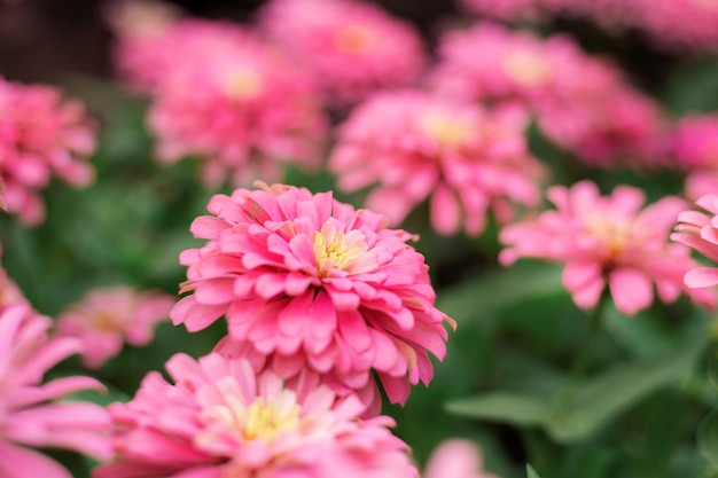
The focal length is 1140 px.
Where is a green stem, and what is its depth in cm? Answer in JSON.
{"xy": [579, 359], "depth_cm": 30.1}
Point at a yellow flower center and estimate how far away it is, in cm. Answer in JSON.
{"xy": [256, 417], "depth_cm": 21.5}
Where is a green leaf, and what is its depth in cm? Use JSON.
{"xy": [616, 393], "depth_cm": 31.8}
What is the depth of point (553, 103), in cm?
42.4
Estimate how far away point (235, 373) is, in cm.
22.2
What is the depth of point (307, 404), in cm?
22.0
